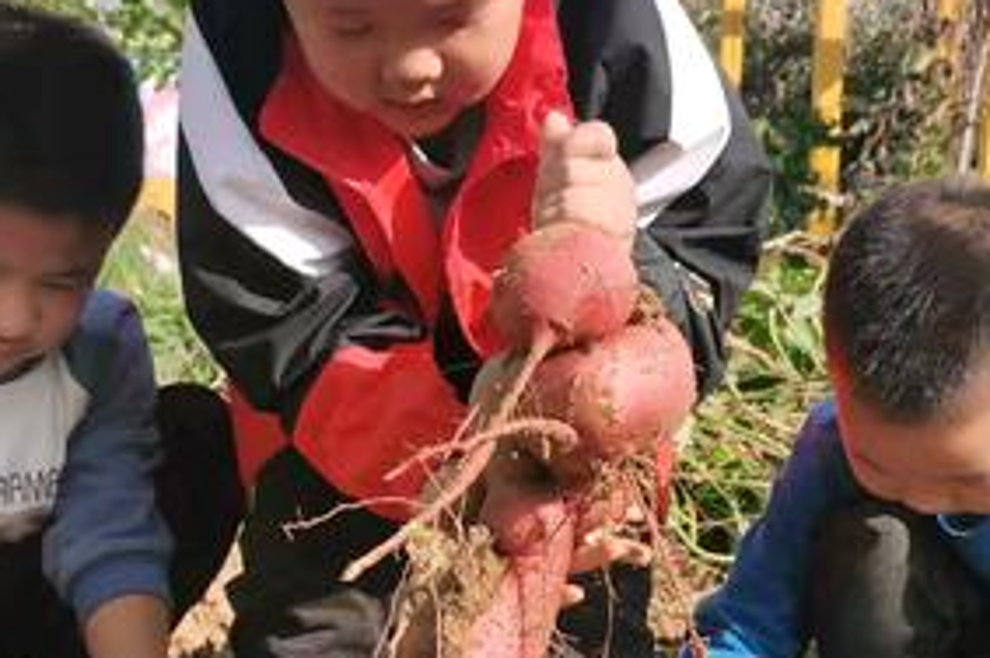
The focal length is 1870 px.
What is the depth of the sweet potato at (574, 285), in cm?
174.2
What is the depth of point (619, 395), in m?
1.80
